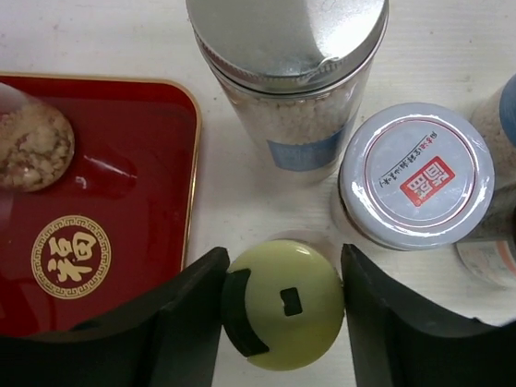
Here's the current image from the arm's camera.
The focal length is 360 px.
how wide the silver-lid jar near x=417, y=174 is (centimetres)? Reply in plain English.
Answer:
I'd estimate 6.0cm.
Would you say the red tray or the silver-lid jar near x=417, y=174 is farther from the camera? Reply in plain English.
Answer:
The red tray, by depth.
